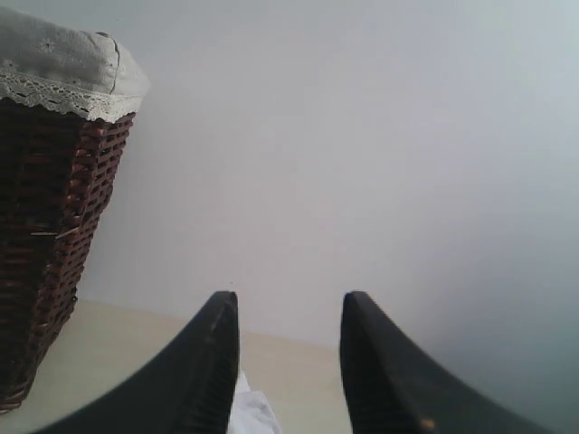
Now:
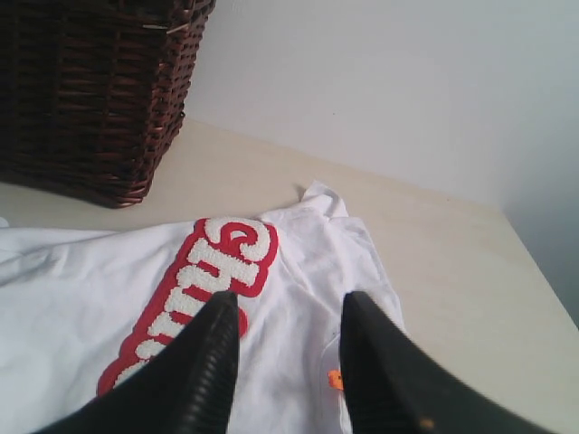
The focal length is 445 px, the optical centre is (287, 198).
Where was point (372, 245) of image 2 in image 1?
[274, 419]
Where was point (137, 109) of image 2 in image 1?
[21, 309]
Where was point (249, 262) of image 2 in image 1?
out of view
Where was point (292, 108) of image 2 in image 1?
[190, 281]
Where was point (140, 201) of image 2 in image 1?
[19, 405]
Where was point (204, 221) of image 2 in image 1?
hidden
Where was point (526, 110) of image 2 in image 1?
[397, 267]
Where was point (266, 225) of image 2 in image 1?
hidden
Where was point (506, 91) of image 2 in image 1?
[377, 252]
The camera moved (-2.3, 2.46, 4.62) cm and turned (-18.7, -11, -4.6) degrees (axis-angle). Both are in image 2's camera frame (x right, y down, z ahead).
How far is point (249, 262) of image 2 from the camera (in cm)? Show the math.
Match in image 1: out of view, so can't triangulate
Depth ≈ 45.6 cm
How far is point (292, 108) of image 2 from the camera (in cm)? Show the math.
Match in image 1: (190, 281)
Lens distortion: small
With the camera's turn undone = (190, 281) rotated by (18.7, 11, 4.6) degrees = (277, 129)
Shift in y = 129 - 108 = 21 px
Pixels from centre = 129 - 198 = -69 px
Depth = (focal length × move down - pixels from centre × move ahead) / shift = (445 × 2.46 - (-69) × 4.62) / 21 = (1094.7 - (-318.78)) / 21 = 1413.48 / 21 = 67.3 cm
